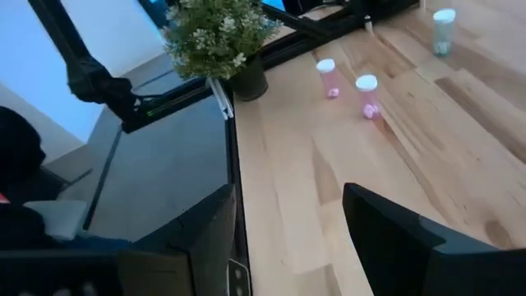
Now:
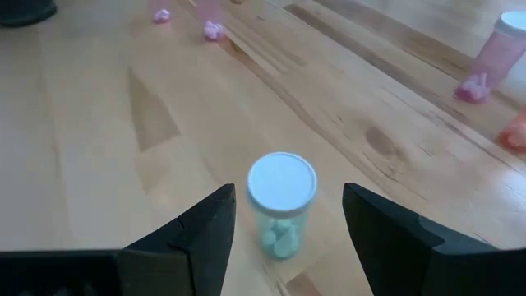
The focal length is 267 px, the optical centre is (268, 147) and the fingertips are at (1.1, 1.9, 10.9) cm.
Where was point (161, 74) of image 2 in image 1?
[331, 146]
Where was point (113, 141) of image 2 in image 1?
[304, 195]
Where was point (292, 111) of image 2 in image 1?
[423, 191]
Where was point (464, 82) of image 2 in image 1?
out of view
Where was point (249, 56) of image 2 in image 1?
[396, 135]
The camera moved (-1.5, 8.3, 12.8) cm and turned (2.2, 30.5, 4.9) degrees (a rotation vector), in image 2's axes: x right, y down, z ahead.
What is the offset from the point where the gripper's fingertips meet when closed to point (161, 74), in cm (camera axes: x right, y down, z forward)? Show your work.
Match in image 1: (331, 146)
Lens distortion: small
Corrected for the turn = (331, 146) rotated by (-2.2, -30.5, -4.9) degrees = (186, 157)
Shift in y = 157 - 74 = 83 px
Pixels from centre = 157 - 147 = 10 px
Depth = (focal length × move down - pixels from centre × move ahead) / shift = (267 × 8.3 - 10 × 12.8) / 83 = (2216.1 - 128) / 83 = 2088.1 / 83 = 25.2 cm
Right of the camera = (x - centre x) × depth / focal length = (161 - 268) × 25.2 / 267 = -10.1 cm
Down from the camera = (y - centre y) × depth / focal length = (74 - 147) × 25.2 / 267 = -6.9 cm
Offset = (right, down, depth) - fingertips = (-10.1, -6.9, 25.2) - (1.1, 1.9, 10.9) = (-11.2, -8.8, 14.3) cm
Between the fingers? no
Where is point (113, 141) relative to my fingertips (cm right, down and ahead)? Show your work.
Match in image 1: (304, 195)
Lens distortion: small
Corrected for the turn = (304, 195) rotated by (-2.2, -30.5, -4.9) degrees = (161, 213)
Shift in y = 213 - 141 = 72 px
Pixels from centre = 213 - 147 = 66 px
Depth = (focal length × move down - pixels from centre × move ahead) / shift = (267 × 8.3 - 66 × 12.8) / 72 = (2216.1 - 844.8) / 72 = 1371.3 / 72 = 19.0 cm
Right of the camera ≈ -11.2 cm
Down from the camera ≈ -0.4 cm
Offset = (right, down, depth) - fingertips = (-11.2, -0.4, 19.0) - (1.1, 1.9, 10.9) = (-12.3, -2.3, 8.1) cm
Between the fingers? no
